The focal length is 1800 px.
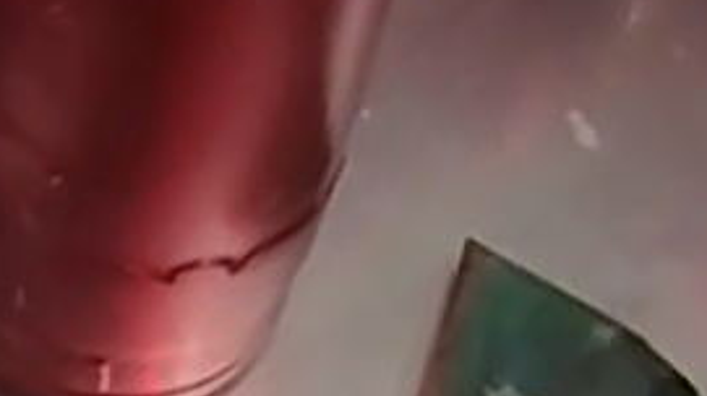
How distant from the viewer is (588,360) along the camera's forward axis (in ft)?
1.26

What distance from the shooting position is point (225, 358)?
36.1cm

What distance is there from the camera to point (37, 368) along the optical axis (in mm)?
347

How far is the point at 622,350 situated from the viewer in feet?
1.27

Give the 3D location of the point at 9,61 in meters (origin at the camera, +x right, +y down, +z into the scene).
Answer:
(-0.055, -0.022, 0.286)

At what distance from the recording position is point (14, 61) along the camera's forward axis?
0.936 ft

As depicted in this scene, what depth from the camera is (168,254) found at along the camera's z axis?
12.48 inches

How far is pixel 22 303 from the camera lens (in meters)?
0.33

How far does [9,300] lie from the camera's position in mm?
334

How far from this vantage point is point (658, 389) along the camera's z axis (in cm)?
38.3
